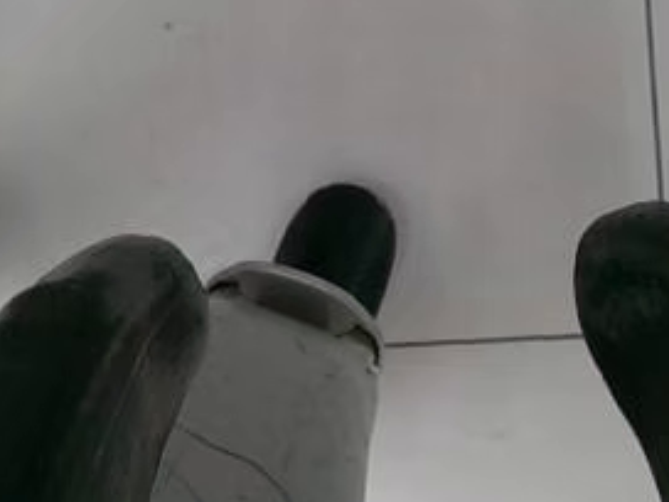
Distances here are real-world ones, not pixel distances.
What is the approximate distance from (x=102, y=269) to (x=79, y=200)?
561 millimetres

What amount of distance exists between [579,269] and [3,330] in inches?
2.30

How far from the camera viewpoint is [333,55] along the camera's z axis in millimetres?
609

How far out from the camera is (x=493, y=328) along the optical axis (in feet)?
2.043

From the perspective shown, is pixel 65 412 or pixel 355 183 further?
pixel 355 183

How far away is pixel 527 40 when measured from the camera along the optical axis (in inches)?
23.78

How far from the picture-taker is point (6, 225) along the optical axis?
0.635 m

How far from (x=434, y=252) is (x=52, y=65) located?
0.269 metres

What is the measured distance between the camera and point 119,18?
61.5 centimetres

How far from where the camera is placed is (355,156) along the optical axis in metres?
0.616

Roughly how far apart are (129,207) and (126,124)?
53 mm

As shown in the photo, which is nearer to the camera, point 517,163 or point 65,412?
point 65,412

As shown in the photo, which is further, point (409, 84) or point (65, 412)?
point (409, 84)

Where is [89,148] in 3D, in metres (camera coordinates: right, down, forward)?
(-0.156, -0.065, 0.626)

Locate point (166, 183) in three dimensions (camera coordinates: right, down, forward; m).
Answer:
(-0.107, -0.043, 0.624)

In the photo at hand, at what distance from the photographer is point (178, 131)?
0.620 metres

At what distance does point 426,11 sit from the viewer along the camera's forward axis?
23.79 inches

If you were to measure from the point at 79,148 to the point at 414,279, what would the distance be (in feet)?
0.745

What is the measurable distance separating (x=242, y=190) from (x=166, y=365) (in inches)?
21.08

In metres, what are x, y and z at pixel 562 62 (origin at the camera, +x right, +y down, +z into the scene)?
(0.139, -0.116, 0.605)

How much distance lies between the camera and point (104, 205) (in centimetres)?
62.8
